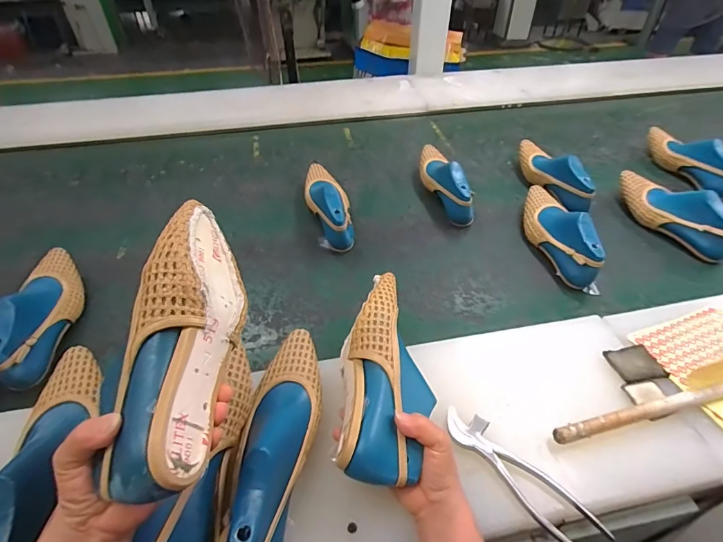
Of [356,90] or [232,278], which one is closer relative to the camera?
[232,278]

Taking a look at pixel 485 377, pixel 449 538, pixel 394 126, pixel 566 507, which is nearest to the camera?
pixel 449 538

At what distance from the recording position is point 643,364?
0.54 meters

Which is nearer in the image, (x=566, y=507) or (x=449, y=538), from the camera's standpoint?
(x=449, y=538)

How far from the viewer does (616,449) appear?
46.3 cm

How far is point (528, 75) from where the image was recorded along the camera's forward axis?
1.28 meters

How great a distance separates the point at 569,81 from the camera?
1.26 metres

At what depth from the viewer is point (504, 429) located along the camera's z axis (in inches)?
19.14

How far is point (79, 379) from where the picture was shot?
18.69 inches

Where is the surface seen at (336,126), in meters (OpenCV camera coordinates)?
(-0.071, -0.413, 1.153)

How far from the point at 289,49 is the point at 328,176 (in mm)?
804

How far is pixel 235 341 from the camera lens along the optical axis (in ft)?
1.14

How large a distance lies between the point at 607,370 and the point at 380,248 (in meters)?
0.43

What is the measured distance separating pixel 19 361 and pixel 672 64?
195.5cm

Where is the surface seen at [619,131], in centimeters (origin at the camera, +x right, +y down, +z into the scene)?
(73.0, -39.4, 114.1)

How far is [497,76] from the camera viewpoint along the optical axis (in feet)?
4.17

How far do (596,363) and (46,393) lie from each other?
67.9cm

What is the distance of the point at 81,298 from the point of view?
0.67m

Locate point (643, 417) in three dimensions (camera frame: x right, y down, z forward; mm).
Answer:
(334, 173, 477)

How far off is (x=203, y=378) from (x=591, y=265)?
62.8 centimetres

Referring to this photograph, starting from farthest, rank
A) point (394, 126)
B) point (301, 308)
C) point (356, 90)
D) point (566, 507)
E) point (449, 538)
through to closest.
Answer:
1. point (356, 90)
2. point (394, 126)
3. point (301, 308)
4. point (566, 507)
5. point (449, 538)

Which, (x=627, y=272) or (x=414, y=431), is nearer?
(x=414, y=431)

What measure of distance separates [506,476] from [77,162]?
3.882 feet
